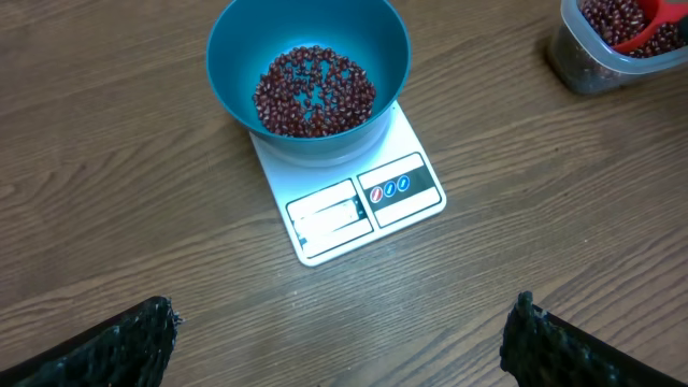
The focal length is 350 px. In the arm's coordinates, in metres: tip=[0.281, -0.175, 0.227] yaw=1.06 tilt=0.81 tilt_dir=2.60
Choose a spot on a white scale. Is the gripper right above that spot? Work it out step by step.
White scale: at (352, 197)
Spot straight below the gripper: (335, 322)
Error right in the picture ≈ 0.013 m
Error up in the picture ≈ 0.112 m
Picture right, in the arm's axes = (cos(yaw), sin(yaw)) = (cos(1.06), sin(1.06)) = (0.489, 0.872)
Picture up, in the arm's axes = (-sin(yaw), cos(yaw)) = (-0.872, 0.489)
Move = error right × picture right + error up × picture up = 0.013 × (0.489, 0.872) + 0.112 × (-0.872, 0.489) = (-0.091, 0.066) m
New position = tip + move = (0.281, -0.175) + (-0.091, 0.066) = (0.190, -0.109) m
Length of the move = √((-0.091)² + 0.066²) = 0.112 m
Lined up (within 0.02 m)? 0.112 ≥ 0.02, so no
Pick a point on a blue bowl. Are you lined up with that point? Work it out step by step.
Blue bowl: at (263, 27)
Spot straight below the gripper: (335, 322)
Error right in the picture ≈ -0.073 m
Error up in the picture ≈ 0.262 m
Picture right, in the arm's axes = (cos(yaw), sin(yaw)) = (cos(1.06), sin(1.06)) = (0.489, 0.872)
Picture up, in the arm's axes = (-sin(yaw), cos(yaw)) = (-0.872, 0.489)
Move = error right × picture right + error up × picture up = -0.073 × (0.489, 0.872) + 0.262 × (-0.872, 0.489) = (-0.264, 0.064) m
New position = tip + move = (0.281, -0.175) + (-0.264, 0.064) = (0.017, -0.111) m
Length of the move = √((-0.264)² + 0.064²) = 0.272 m
Lined up (within 0.02 m)? 0.272 ≥ 0.02, so no
